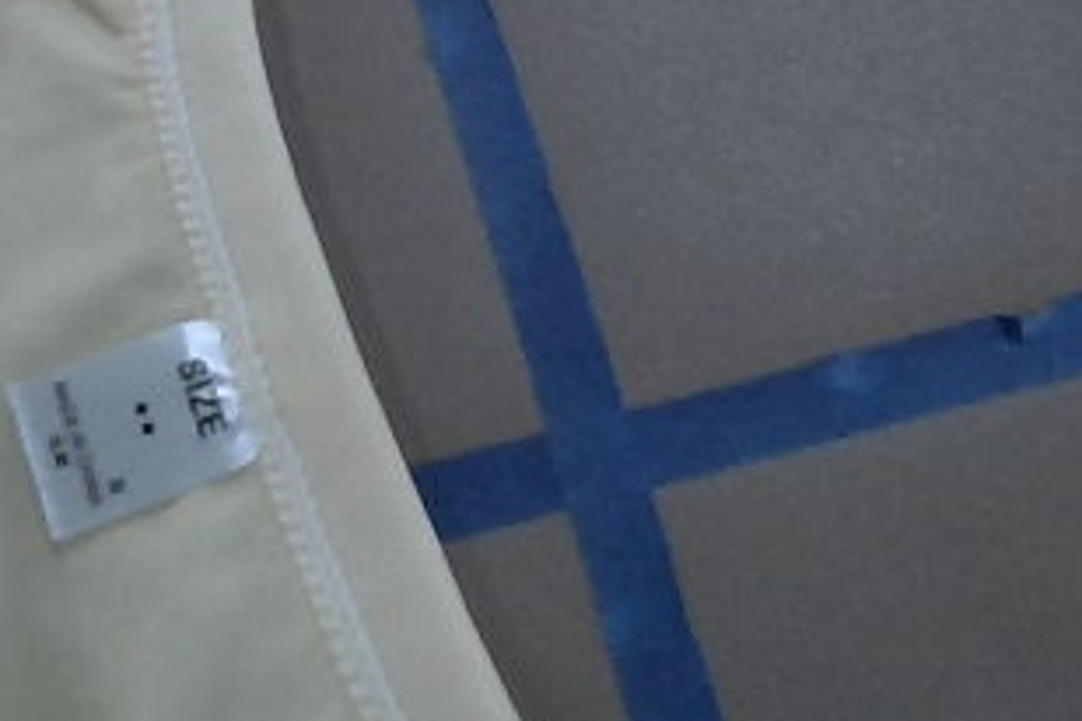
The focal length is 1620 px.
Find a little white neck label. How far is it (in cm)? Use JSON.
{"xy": [138, 425], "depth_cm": 19.2}
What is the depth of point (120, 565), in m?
0.186
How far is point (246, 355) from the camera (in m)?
0.195
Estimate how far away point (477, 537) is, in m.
0.186
